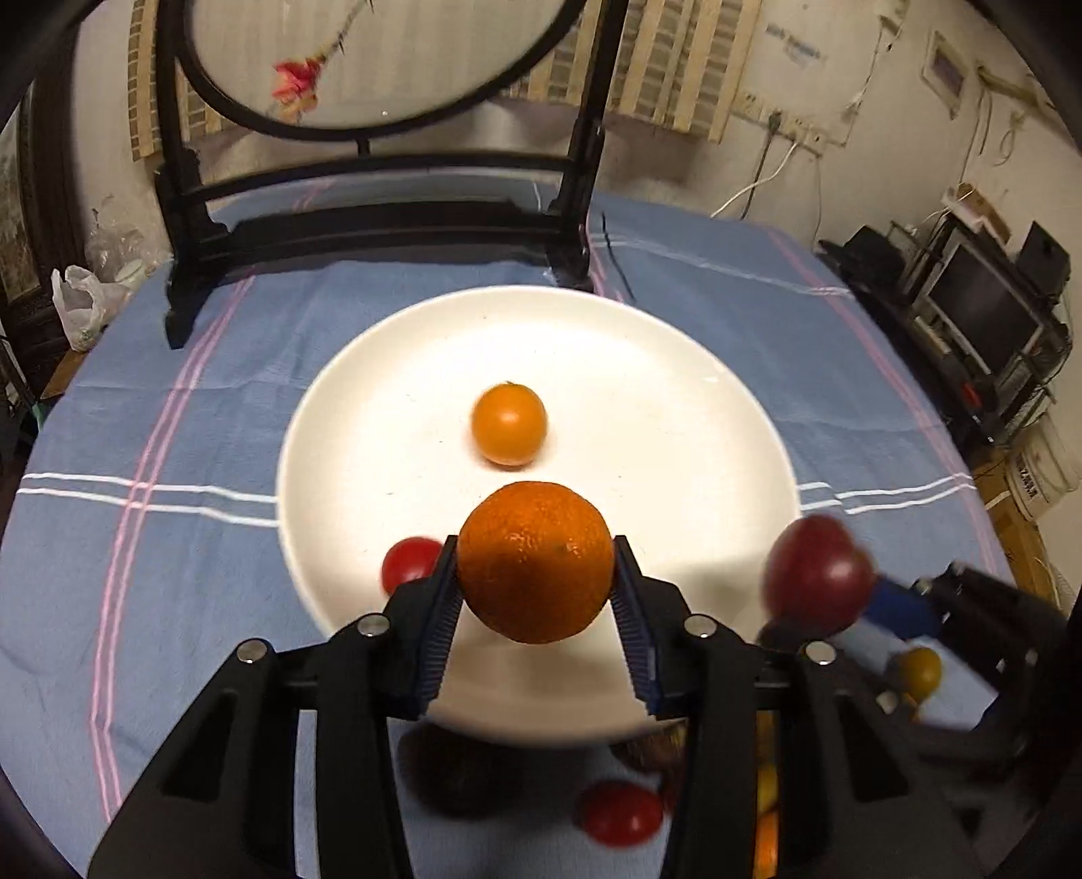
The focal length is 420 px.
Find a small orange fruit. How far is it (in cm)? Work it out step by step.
Location: (509, 424)
Endpoints: (509, 382), (509, 468)
Span in pixels = 468 − 382 = 86 px
Physical span ≈ 4.1 cm
Distance = focal length × physical span / span in pixels = 420 × 4.1 / 86 = 20.0 cm
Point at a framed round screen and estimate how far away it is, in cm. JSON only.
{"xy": [378, 226], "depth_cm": 28.5}
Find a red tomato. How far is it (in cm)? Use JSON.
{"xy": [410, 565], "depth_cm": 14.3}
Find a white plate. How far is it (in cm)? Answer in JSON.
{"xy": [711, 433], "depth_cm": 23.3}
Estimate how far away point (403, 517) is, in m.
0.19
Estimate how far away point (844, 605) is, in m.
0.09
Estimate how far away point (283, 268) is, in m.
0.30
